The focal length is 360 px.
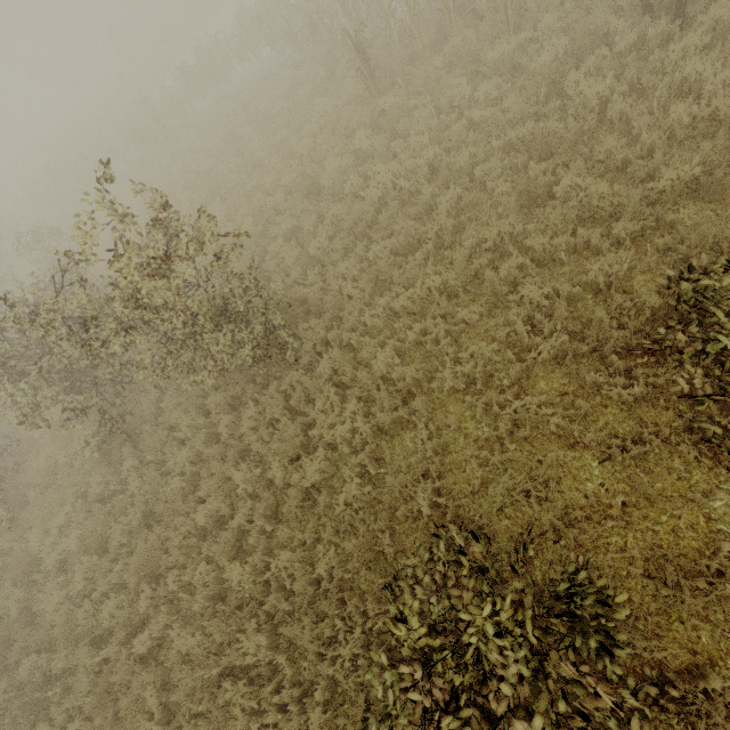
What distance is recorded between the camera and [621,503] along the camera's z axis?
4.31 m

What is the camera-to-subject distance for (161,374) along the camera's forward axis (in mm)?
6520

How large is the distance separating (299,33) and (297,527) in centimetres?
1689

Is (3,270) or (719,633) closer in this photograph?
(719,633)

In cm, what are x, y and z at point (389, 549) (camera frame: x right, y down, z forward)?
(34, 258, 511)

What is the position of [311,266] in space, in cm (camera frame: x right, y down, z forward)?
(-127, -236, 872)

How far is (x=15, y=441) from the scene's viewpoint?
36.3 feet

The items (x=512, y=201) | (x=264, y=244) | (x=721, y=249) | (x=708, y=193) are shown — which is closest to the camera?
(x=721, y=249)

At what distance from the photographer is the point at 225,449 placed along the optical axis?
7746mm

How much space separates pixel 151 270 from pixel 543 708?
6133 mm

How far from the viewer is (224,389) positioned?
27.6ft

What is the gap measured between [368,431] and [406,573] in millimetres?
2486

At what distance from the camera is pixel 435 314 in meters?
6.61

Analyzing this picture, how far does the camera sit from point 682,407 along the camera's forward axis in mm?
4410

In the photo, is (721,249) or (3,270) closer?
(721,249)

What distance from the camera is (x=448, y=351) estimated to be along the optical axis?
19.6 ft

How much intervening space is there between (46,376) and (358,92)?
37.0ft

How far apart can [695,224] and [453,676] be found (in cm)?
646

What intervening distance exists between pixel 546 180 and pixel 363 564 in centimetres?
706

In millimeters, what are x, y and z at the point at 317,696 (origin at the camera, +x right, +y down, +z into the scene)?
(-610, 4273, 4707)

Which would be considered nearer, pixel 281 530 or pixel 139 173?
pixel 281 530

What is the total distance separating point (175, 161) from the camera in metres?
17.5

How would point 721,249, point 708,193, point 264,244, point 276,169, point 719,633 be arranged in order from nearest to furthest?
1. point 719,633
2. point 721,249
3. point 708,193
4. point 264,244
5. point 276,169
